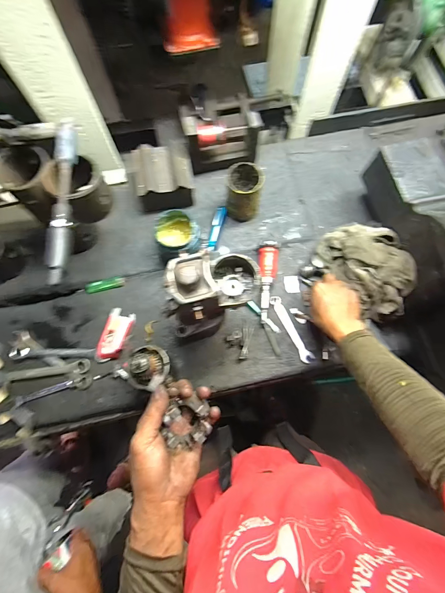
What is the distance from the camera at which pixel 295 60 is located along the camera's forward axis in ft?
3.286

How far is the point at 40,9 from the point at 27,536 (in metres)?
0.920

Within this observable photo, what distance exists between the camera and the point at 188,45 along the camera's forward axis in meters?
0.722

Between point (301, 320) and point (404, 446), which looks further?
point (301, 320)

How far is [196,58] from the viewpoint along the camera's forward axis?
1881 mm

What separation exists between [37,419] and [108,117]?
97.0 cm

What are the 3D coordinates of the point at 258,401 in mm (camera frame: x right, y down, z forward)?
(172, 506, 1407)

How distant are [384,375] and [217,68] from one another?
2.190 meters

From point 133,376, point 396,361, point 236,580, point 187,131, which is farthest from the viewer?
point 187,131

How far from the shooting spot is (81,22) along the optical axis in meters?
0.778

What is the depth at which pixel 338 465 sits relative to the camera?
570 mm

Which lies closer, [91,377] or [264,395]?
[91,377]

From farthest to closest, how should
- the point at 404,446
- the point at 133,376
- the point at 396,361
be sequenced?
the point at 133,376 > the point at 396,361 > the point at 404,446

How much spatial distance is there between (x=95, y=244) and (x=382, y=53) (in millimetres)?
1028

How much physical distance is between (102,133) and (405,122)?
807 mm

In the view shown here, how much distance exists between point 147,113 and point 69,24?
5.086 ft

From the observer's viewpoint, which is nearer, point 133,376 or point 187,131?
point 133,376

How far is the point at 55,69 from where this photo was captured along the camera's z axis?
2.032 feet

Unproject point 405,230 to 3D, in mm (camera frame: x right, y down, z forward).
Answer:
(349, -126, 558)

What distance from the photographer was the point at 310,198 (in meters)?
0.743

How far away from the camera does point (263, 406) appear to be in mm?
1401

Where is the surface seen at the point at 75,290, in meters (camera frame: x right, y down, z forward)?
(-0.348, -0.014, 0.696)

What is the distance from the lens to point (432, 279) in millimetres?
492
